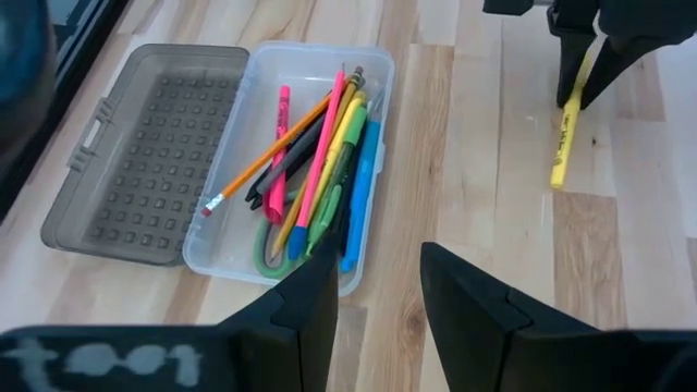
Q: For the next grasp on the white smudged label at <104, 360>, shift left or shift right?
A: left
